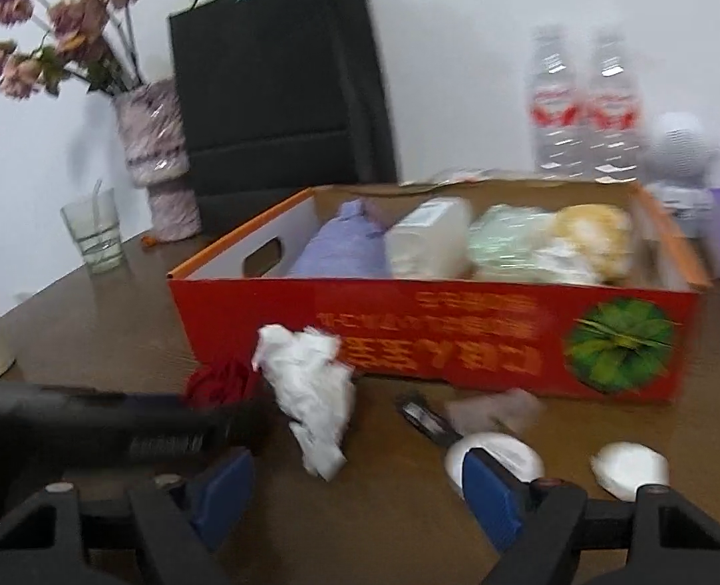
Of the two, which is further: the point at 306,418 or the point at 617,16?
the point at 617,16

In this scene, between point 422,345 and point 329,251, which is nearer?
point 422,345

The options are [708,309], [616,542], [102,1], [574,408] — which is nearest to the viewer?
[616,542]

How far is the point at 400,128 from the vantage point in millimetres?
607

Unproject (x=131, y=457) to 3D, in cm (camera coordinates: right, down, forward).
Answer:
(-8.9, 6.2, 16.9)

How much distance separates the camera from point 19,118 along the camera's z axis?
2.979 ft

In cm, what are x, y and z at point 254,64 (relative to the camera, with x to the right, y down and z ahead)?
(-12.0, -26.7, 52.4)

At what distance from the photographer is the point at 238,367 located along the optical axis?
0.267m

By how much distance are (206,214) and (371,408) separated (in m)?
0.460

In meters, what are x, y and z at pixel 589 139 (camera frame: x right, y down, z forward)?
(0.242, -0.167, 0.470)

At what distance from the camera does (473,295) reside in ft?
0.789

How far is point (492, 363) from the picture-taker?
0.256 m

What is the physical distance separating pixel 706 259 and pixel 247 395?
41.6cm

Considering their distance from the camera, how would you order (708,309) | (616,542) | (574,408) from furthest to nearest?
(708,309)
(574,408)
(616,542)

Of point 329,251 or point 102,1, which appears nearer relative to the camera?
point 329,251

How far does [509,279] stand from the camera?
1.082ft

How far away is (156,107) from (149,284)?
25.9cm

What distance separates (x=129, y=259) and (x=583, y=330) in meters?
0.628

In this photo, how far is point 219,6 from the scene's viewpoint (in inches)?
20.33

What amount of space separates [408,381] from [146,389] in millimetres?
187

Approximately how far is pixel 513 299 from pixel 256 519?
0.161 metres

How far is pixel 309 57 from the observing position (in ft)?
1.612

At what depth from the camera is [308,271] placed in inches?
15.36
